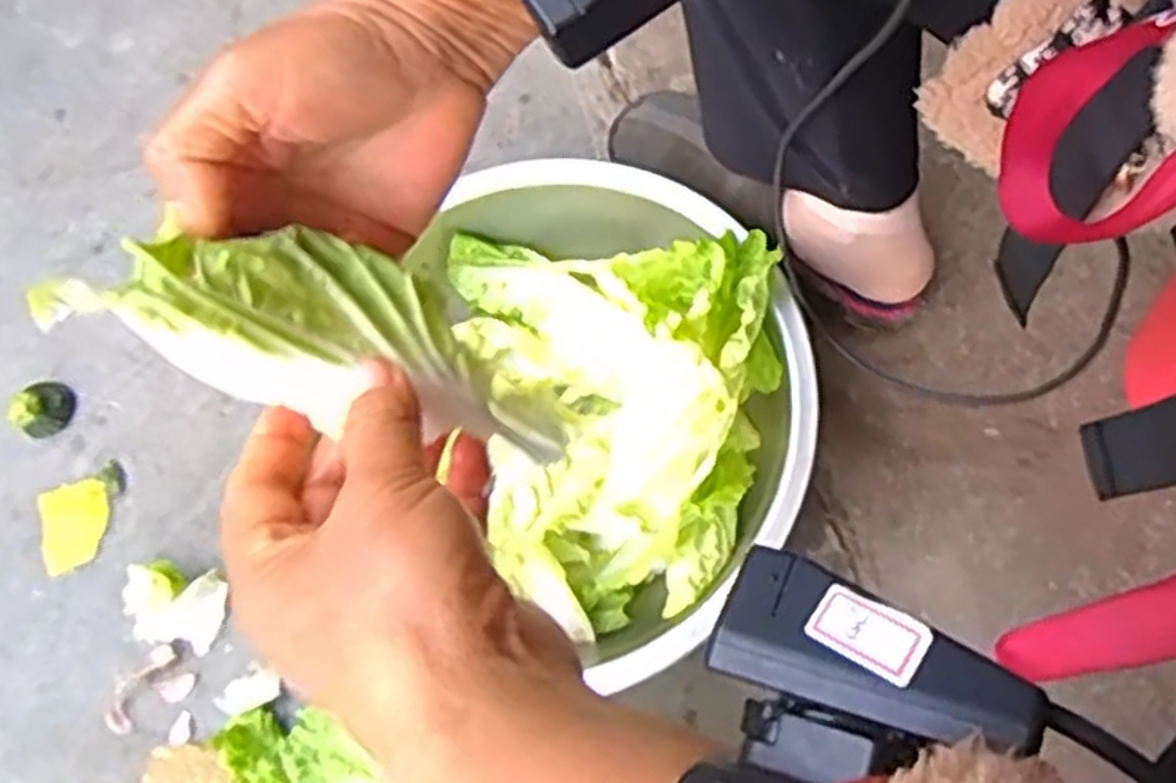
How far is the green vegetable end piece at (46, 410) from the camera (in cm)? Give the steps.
Edges: (6, 410), (76, 410)
Real span: about 5.2 cm
Apparent span = 76 - 6 = 70 px
Focal length: about 1030 px
Distance from the camera = focal length * real span / apparent span = 1030 * 5.2 / 70 = 76.5 cm
